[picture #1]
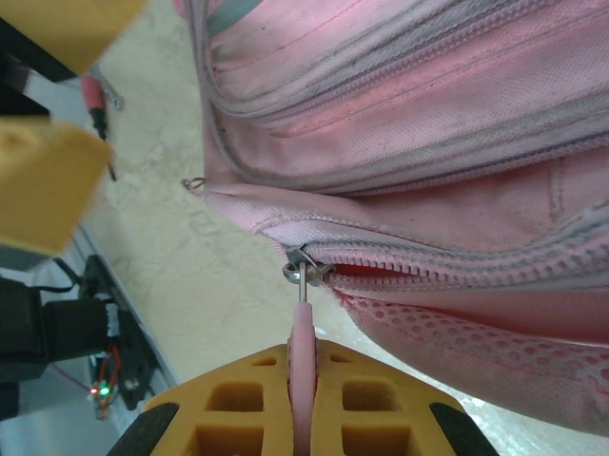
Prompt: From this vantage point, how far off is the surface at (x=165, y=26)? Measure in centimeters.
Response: Looks like 39.4 centimetres.

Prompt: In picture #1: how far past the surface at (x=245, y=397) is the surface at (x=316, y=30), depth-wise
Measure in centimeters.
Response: Approximately 5.8 centimetres.

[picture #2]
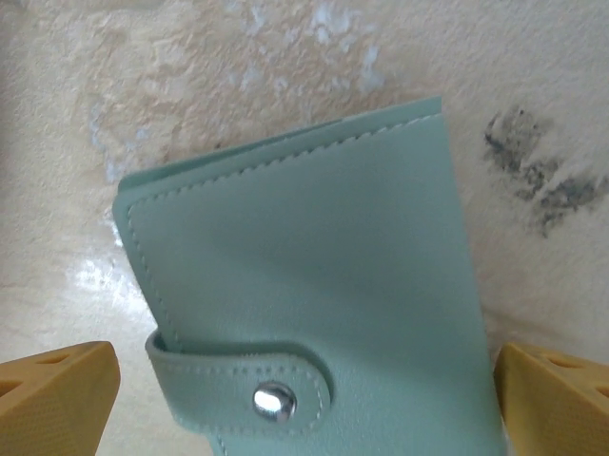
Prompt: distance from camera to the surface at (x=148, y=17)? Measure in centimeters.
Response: The surface at (x=148, y=17) sits about 8.8 centimetres away.

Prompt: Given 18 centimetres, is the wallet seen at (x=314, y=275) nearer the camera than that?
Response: Yes

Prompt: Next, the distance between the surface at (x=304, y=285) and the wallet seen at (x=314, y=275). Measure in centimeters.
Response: roughly 0.3 centimetres

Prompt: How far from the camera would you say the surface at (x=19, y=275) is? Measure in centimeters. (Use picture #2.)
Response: 11.6 centimetres, roughly.

